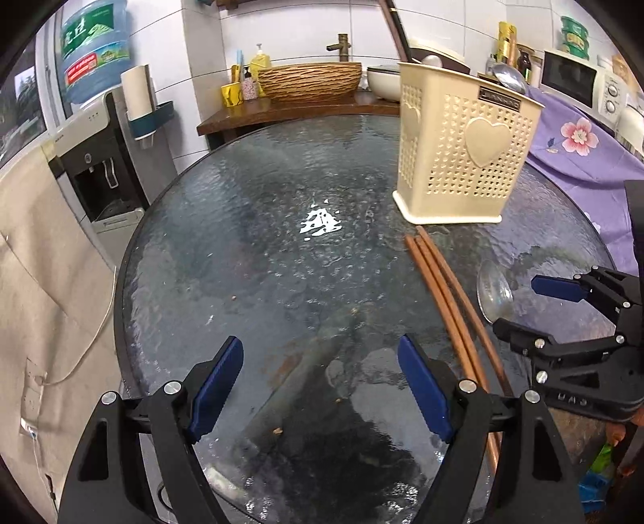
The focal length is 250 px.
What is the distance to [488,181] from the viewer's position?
0.196 metres

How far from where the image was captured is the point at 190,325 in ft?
0.572

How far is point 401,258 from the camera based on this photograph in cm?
20.9

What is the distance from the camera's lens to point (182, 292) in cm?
19.7

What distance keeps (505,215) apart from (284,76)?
738mm

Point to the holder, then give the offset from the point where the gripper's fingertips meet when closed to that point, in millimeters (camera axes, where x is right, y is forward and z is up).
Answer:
(462, 148), offset (123, 39, 141)

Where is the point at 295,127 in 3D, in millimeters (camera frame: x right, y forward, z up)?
(-58, 482, 318)

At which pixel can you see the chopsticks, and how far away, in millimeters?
[442,290], 175 millimeters

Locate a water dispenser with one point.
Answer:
[100, 161]

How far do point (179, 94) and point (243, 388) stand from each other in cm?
94.2

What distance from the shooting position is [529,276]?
186 mm

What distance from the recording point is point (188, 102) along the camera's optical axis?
62.4 centimetres

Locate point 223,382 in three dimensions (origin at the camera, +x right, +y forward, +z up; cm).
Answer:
(-3.6, 8.0, -4.1)

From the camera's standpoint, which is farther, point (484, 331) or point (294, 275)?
point (294, 275)

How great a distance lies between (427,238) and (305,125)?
43.0 cm

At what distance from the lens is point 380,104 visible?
65.8cm

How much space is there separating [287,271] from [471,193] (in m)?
0.198

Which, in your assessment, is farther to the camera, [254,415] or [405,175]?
[405,175]

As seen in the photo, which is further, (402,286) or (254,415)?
(402,286)

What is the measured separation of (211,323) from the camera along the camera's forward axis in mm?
176

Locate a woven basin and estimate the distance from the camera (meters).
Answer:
[310, 81], 0.607 meters
